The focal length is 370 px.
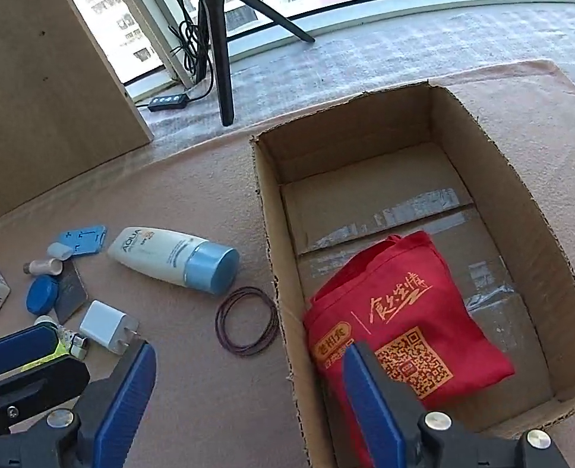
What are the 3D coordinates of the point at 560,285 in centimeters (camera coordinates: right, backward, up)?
(16.6, -17.4, -2.8)

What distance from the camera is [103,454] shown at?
0.062 metres

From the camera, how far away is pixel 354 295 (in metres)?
0.218

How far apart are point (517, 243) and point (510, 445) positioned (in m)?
0.190

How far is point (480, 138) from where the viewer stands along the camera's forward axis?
0.238m

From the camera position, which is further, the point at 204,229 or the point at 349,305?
the point at 204,229

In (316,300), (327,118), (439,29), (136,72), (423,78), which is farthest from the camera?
(136,72)

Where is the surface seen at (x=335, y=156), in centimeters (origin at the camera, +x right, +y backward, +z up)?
(4.4, -32.0, 6.8)

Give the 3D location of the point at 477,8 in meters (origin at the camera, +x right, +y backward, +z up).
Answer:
(0.314, -0.446, 0.360)

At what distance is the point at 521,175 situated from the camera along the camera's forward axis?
277 millimetres

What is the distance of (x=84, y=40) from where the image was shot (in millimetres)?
342

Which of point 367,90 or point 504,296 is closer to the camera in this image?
point 504,296

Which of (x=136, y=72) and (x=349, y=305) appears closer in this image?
(x=349, y=305)

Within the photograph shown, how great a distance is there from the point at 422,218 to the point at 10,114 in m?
0.522

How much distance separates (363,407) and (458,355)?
0.369 ft

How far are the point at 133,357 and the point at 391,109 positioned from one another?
10.90 inches

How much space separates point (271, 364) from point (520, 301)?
0.611 feet

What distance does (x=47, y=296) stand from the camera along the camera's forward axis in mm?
340

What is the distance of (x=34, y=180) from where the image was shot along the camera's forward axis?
46.7 cm

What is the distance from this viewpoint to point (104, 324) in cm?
28.5

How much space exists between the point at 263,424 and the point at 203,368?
66 millimetres

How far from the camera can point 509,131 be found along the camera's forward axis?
0.305m

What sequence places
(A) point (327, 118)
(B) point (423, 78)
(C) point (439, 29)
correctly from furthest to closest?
(C) point (439, 29) → (B) point (423, 78) → (A) point (327, 118)
